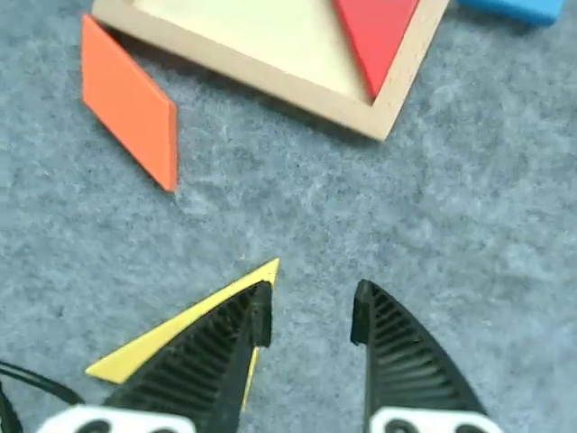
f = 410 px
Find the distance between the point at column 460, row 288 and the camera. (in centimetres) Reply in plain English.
In camera coordinates, the point at column 460, row 288 has a depth of 15.7 cm.
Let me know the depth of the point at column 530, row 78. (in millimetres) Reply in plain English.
The estimated depth of the point at column 530, row 78 from the camera is 149 mm.
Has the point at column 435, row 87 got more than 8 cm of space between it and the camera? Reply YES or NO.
YES.
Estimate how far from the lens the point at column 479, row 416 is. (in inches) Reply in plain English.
In camera coordinates, the point at column 479, row 416 has a depth of 2.9 in.
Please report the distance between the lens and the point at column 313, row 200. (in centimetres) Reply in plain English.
From where the picture was taken, the point at column 313, row 200 is about 16.0 cm away.
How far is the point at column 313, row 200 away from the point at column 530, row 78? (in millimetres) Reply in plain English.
Between the point at column 313, row 200 and the point at column 530, row 78, the distance is 91 mm.
